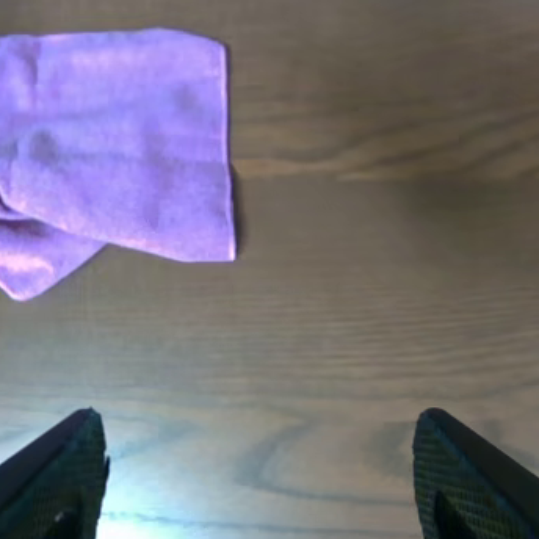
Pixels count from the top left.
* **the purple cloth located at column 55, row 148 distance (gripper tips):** 311 mm
